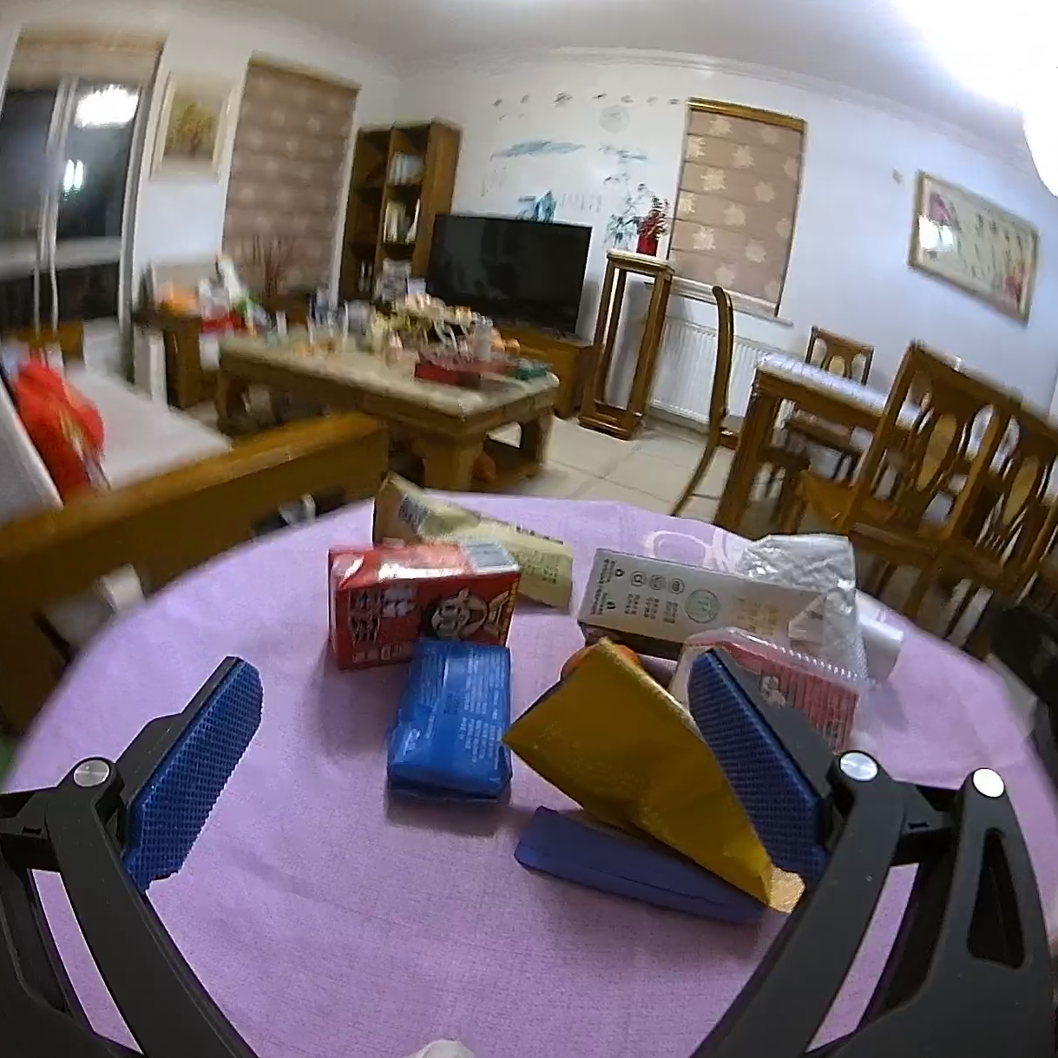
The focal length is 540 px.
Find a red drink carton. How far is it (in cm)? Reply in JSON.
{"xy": [441, 590], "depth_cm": 26.6}
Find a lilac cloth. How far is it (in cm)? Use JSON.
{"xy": [349, 923], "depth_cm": 14.7}
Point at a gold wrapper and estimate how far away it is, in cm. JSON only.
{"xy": [605, 735], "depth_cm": 18.8}
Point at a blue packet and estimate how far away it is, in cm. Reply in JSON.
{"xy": [445, 751], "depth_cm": 20.6}
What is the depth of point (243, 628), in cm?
27.7
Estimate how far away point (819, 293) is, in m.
2.74
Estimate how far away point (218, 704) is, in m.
0.09
